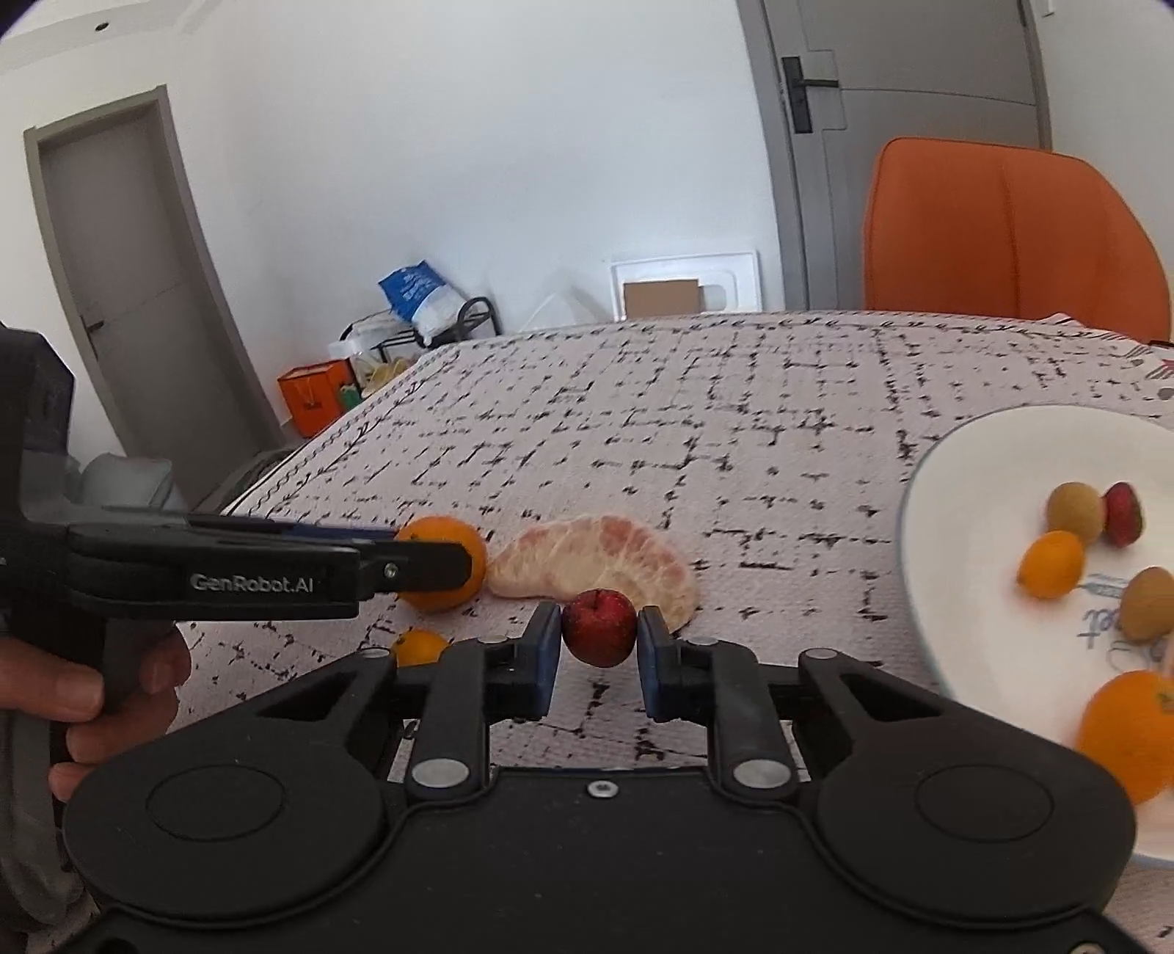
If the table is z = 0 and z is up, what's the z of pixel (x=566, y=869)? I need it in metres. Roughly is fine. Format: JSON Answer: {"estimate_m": 0.10}
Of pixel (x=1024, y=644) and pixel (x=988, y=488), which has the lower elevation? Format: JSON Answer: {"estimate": "pixel (x=1024, y=644)"}
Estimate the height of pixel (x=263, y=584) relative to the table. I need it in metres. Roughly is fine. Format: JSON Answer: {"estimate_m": 0.08}
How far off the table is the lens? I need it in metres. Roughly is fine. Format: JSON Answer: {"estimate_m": 0.15}
